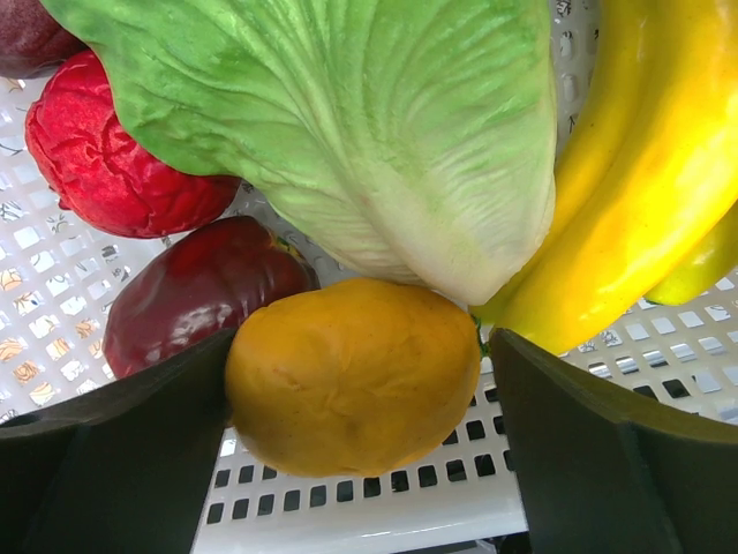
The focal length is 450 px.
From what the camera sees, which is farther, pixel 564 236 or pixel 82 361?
pixel 82 361

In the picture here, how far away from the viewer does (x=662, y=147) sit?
126mm

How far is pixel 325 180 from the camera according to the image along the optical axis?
12.1cm

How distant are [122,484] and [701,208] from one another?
15.8 centimetres

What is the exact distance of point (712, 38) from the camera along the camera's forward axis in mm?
117

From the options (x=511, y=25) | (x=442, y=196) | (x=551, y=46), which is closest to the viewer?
(x=511, y=25)

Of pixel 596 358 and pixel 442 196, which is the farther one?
pixel 596 358

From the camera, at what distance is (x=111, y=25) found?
10.3 centimetres

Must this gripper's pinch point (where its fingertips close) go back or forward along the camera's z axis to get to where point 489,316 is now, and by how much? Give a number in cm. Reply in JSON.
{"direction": "forward", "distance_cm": 2.8}

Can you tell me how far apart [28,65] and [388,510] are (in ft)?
0.614

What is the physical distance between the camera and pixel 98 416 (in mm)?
77

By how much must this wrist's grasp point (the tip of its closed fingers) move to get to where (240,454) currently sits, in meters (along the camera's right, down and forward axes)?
(-0.054, 0.054, 0.043)

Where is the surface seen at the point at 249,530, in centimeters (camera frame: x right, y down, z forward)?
(-4.4, 9.2, 16.7)

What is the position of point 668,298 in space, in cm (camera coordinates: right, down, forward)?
(10.7, 0.6, 16.1)

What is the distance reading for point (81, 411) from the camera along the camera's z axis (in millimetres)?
80

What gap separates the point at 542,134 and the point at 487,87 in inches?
0.93

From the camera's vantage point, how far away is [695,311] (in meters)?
0.186

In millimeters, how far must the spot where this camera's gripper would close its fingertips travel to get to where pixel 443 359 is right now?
33

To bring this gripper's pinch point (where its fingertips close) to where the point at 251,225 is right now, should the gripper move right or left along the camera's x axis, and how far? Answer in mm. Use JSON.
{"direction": "left", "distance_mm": 43}

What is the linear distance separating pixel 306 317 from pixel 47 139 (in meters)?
0.096

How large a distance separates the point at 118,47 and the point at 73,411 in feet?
0.276

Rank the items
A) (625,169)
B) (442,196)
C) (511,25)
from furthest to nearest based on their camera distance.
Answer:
(625,169) > (442,196) > (511,25)

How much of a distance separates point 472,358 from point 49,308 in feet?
0.527

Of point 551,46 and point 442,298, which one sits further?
point 551,46

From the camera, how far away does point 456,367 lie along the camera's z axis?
0.127 meters

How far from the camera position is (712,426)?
7.1cm

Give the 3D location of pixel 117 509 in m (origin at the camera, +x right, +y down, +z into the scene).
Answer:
(-0.044, 0.039, 0.077)
